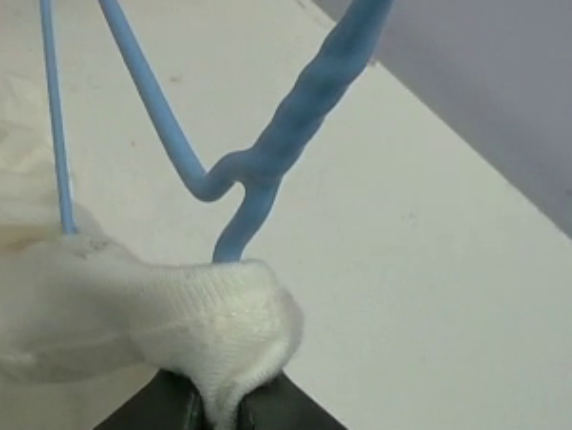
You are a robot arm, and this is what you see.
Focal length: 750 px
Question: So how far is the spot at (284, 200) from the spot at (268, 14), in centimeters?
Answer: The distance is about 19.1 centimeters.

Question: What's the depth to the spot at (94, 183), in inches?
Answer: It's 20.2 inches away.

